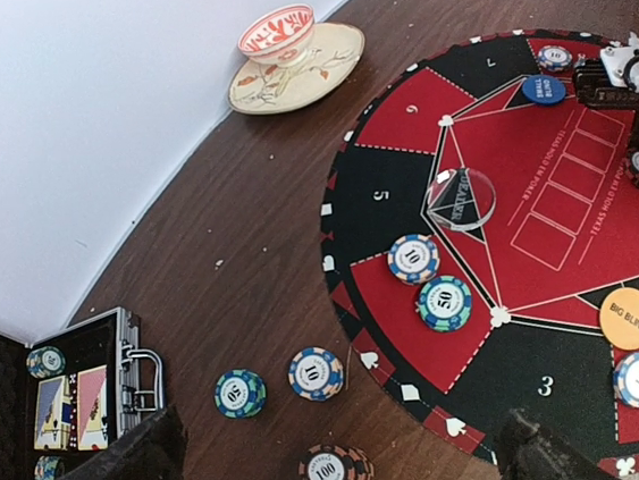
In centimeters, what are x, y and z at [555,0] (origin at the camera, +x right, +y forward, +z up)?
(33.7, 40.3, 34.8)

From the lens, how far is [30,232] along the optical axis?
38.9cm

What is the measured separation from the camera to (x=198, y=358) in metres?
0.35

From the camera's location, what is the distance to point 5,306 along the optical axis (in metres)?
0.39

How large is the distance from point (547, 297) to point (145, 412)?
0.38 meters

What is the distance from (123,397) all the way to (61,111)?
1.077 ft

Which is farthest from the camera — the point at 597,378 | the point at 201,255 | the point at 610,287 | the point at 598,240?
the point at 201,255

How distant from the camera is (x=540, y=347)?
236mm

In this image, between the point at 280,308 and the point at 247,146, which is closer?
the point at 280,308

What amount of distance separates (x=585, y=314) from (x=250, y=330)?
282mm

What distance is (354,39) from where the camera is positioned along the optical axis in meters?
0.47

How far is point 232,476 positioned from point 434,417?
176 millimetres

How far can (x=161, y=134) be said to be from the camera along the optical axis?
48.2 centimetres

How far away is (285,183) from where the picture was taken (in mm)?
409

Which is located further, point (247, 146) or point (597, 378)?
point (247, 146)

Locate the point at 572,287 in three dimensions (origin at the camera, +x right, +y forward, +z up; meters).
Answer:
(0.192, 0.245, -0.037)

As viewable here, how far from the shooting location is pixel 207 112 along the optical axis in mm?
520

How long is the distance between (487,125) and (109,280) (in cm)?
48.9

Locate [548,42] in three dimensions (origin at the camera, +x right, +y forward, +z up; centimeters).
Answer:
(27.8, 36.7, 24.3)

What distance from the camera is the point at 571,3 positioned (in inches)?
15.33

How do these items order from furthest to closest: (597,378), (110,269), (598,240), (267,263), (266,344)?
(110,269) → (267,263) → (266,344) → (598,240) → (597,378)

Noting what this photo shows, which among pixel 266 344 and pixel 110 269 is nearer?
pixel 266 344

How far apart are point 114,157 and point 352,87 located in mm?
319
